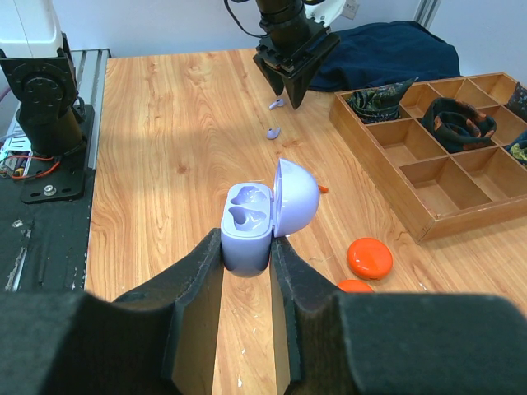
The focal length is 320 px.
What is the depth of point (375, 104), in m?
0.464
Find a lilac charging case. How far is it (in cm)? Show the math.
Position in the image: (258, 213)
Endpoints: (223, 254), (304, 169)
Apparent size = sqrt((304 - 223)^2 + (254 - 169)^2) = 117 px
Physical size: about 4.6 cm
Depth = focal length * physical size / apparent size = 320 * 4.6 / 117 = 12.6 cm
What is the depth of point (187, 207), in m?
0.402
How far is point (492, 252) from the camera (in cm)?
38.2
